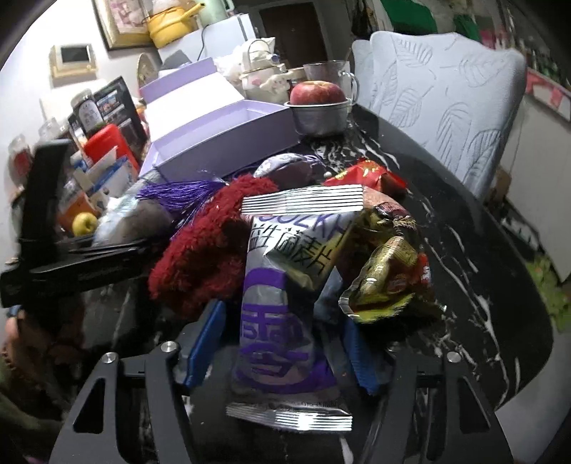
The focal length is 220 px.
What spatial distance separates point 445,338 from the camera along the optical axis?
9.3 cm

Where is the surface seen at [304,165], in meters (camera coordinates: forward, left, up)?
(0.163, -0.018, 0.061)

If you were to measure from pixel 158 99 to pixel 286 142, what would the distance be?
0.463 meters

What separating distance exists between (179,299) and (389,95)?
0.588 metres

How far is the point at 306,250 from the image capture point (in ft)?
0.289

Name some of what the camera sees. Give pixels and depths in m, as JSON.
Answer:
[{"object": "gold packet", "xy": [385, 271], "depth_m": 0.084}, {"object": "red packet", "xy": [368, 175], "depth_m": 0.158}]

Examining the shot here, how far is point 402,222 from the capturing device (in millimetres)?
85

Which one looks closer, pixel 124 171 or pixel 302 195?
pixel 302 195

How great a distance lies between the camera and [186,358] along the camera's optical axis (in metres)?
0.068

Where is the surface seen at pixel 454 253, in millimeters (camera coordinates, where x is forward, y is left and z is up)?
(127, -130, -7)

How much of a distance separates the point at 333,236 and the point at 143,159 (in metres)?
0.537

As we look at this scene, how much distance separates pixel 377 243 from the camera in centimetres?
8.9

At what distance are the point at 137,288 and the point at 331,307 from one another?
0.181 metres

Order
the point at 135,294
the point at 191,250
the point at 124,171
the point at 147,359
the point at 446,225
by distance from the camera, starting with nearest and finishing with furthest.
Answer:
the point at 147,359, the point at 191,250, the point at 446,225, the point at 135,294, the point at 124,171

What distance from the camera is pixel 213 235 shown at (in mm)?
112

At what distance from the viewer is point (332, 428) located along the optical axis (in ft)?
0.243

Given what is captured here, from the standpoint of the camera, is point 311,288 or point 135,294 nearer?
point 311,288

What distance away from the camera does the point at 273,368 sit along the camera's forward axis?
0.287 feet
